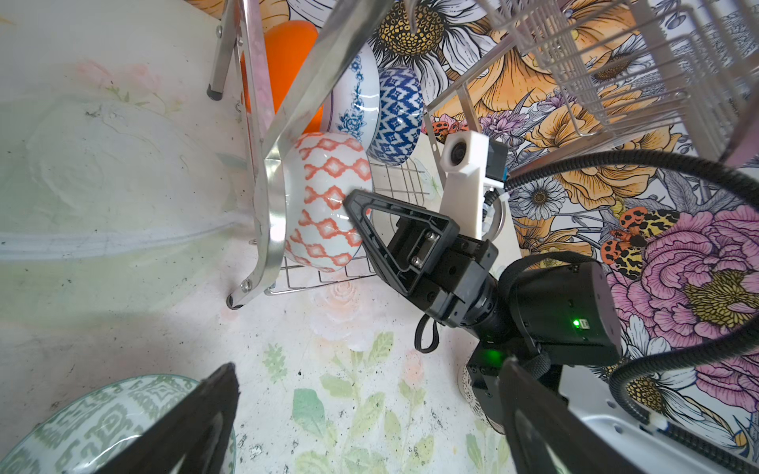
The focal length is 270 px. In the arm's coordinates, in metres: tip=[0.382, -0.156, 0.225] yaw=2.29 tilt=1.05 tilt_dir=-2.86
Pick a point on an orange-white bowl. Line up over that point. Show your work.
Orange-white bowl: at (324, 197)
Where the gripper would land: (230, 369)
Offset right in the image ≈ 0.007 m
Offset up in the image ≈ 0.103 m
Image right, in the arm's axes = (cos(yaw), sin(yaw)) = (cos(2.29), sin(2.29)) = (-0.659, 0.752)
Image up, in the arm's axes = (-sin(yaw), cos(yaw)) = (-0.752, -0.659)
Move = offset right · image right + offset up · image up = 0.007 · (-0.659, 0.752) + 0.103 · (-0.752, -0.659) = (-0.082, -0.063) m
New position = tip + move = (0.382, -0.156) + (-0.082, -0.063) = (0.300, -0.219) m
Distance to move = √((-0.082)² + (-0.063)²) = 0.103 m
Lined up before the move (within 0.02 m)? 0.103 ≥ 0.02, so no
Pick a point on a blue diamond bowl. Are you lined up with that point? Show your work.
Blue diamond bowl: at (396, 111)
Where the gripper would land: (230, 369)
Offset right in the image ≈ 0.094 m
Offset up in the image ≈ 0.246 m
Image right, in the arm's axes = (cos(yaw), sin(yaw)) = (cos(2.29), sin(2.29)) = (-0.659, 0.752)
Image up, in the arm's axes = (-sin(yaw), cos(yaw)) = (-0.752, -0.659)
Move = offset right · image right + offset up · image up = 0.094 · (-0.659, 0.752) + 0.246 · (-0.752, -0.659) = (-0.247, -0.091) m
New position = tip + move = (0.382, -0.156) + (-0.247, -0.091) = (0.135, -0.247) m
Distance to move = √((-0.247)² + (-0.091)²) = 0.263 m
Lined up (within 0.02 m)? 0.263 ≥ 0.02, so no
